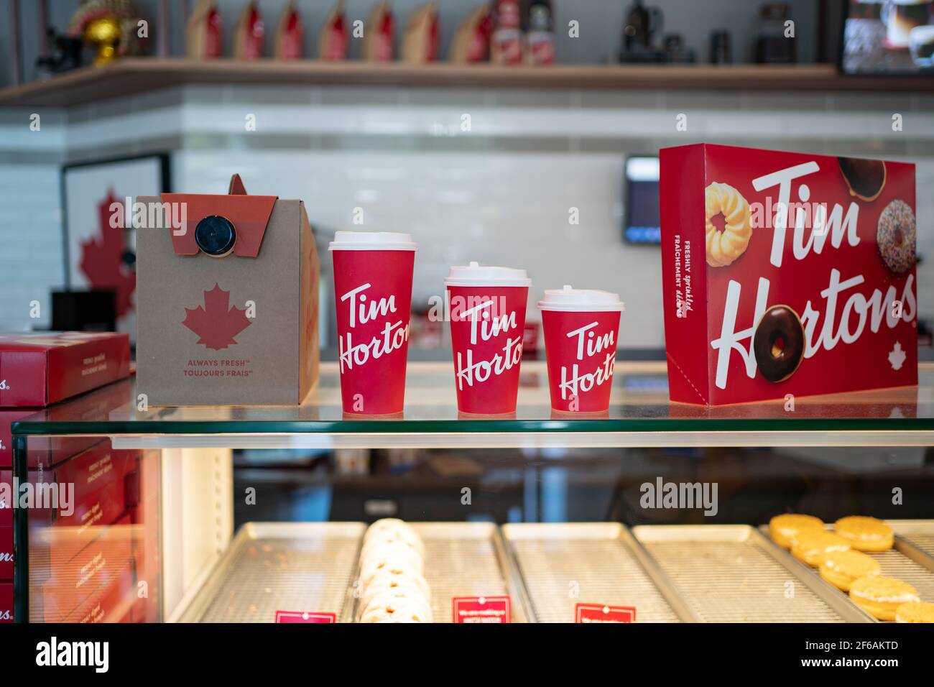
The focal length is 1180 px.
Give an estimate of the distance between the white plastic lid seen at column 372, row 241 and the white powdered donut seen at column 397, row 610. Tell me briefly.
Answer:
About 53 centimeters, straight-line.
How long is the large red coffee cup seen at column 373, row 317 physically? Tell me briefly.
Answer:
19 centimeters or so.
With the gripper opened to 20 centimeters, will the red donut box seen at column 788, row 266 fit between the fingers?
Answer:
no
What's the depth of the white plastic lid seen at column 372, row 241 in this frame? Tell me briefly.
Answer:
The camera is 122 centimeters from the white plastic lid seen at column 372, row 241.
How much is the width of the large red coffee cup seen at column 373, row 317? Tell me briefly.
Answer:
roughly 7 centimeters
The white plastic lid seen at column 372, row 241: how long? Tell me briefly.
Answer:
Around 9 centimeters, longest side.
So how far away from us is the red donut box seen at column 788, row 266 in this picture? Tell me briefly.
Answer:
I'd estimate 134 centimeters.
